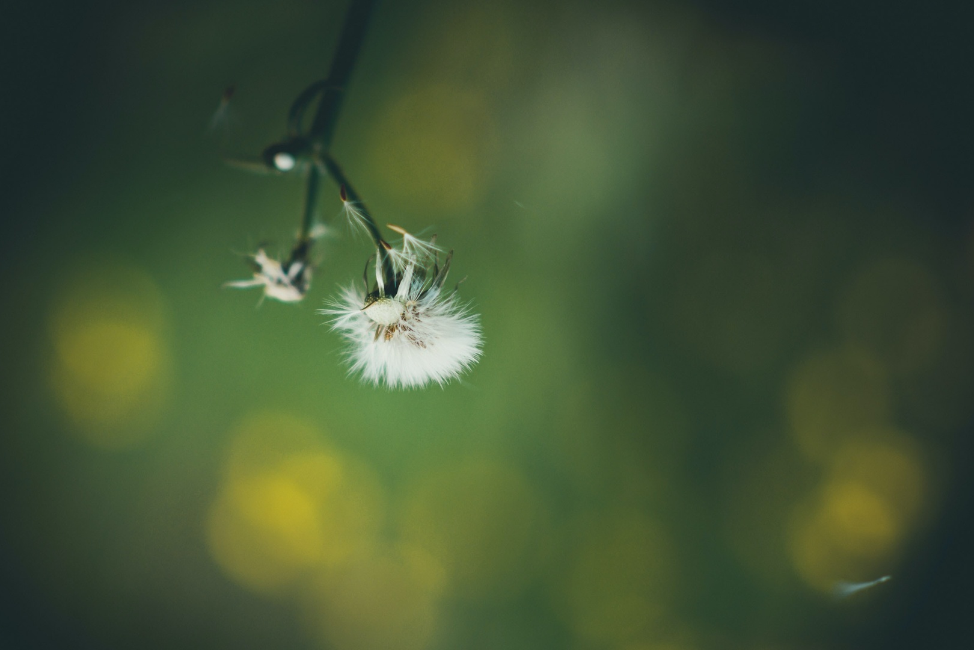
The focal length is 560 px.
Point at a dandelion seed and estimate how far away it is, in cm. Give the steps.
Position in the image: (407, 322)
Edge pixels: (375, 256), (442, 384)
Apparent size = √((442 - 375)² + (384 - 256)²) = 144 px
True size ≈ 1.8 cm
Distance = focal length · true size / apparent size = 560 · 1.8 / 144 = 7.0 cm
